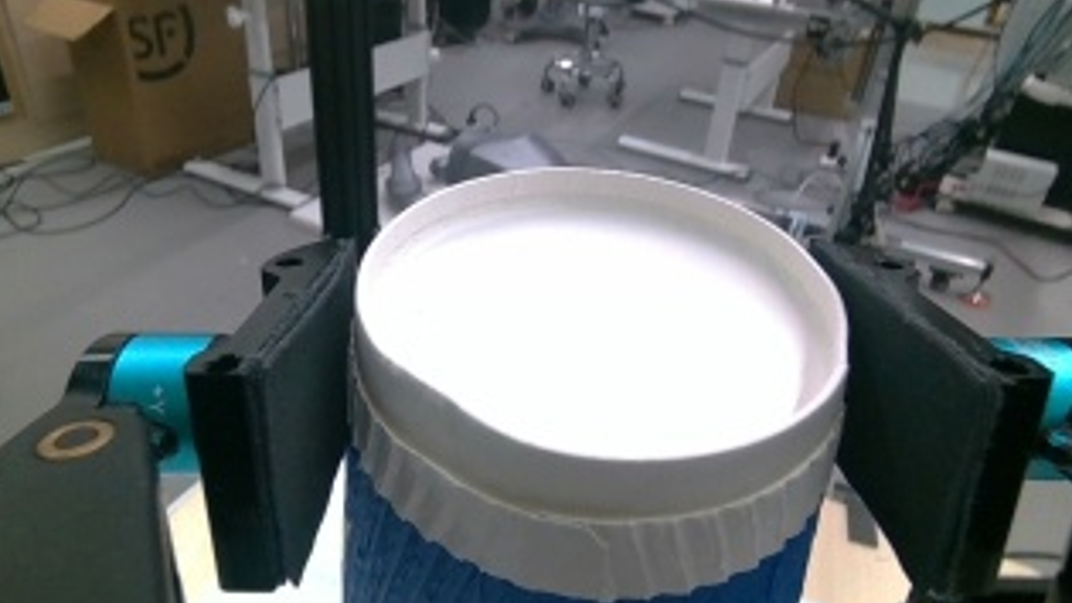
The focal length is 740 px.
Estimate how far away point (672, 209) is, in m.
0.121
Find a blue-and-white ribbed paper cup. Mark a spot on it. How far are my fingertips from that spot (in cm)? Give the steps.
Where the fingertips would meet: pixel (577, 330), depth ≈ 11.4 cm
Blue-and-white ribbed paper cup: pixel (597, 386), depth ≈ 8.4 cm
Forward = object depth - fingertip depth = 8.4 - 11.4 = -3.0 cm
Right of the fingertips ≈ 0.0 cm
Down from the fingertips ≈ 0.4 cm
Total distance = √(forward² + right² + down²) = √((-3.0)² + 0.0² + 0.4²) = 3.0 cm
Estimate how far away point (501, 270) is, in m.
0.103
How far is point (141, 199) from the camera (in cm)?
219.4
